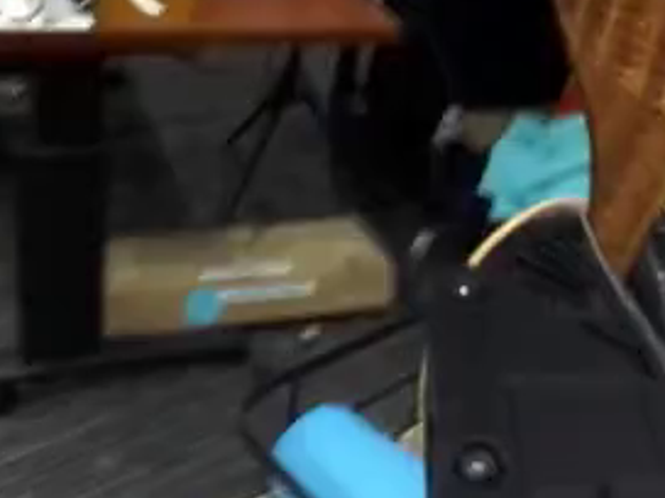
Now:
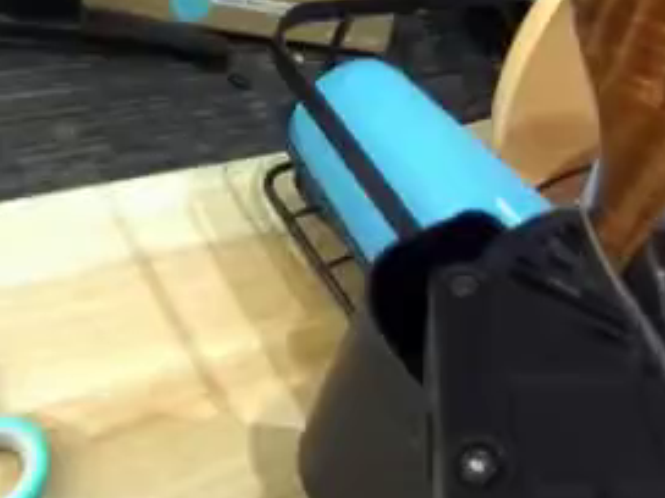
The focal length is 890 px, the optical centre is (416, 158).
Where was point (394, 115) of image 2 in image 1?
[341, 455]
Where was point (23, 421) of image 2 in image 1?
out of view
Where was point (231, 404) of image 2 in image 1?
out of view
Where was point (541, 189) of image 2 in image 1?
hidden
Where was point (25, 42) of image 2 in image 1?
[58, 384]
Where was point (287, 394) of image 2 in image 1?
out of view
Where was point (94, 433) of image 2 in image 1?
out of view
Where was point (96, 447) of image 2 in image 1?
out of view
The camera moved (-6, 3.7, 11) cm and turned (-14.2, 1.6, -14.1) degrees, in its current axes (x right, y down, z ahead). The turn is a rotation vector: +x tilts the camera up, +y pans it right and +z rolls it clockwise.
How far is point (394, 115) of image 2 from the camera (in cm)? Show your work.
Same point in image 1: (341, 455)
Lens distortion: small
Corrected for the turn = (341, 455) rotated by (14.2, -1.6, 14.1) degrees = (279, 198)
Shift in x = 279 - 394 = -115 px
Pixels from centre = 279 - 416 = -137 px
Depth = (focal length * move right - pixels from centre * move ahead) / shift = (890 * (-6) - (-137) * 11) / (-115) = (-5340 - (-1507)) / (-115) = -3833 / (-115) = 33.3 cm
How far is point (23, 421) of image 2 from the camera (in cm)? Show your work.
Same point in image 1: out of view, so can't triangulate
Depth ≈ 27.6 cm
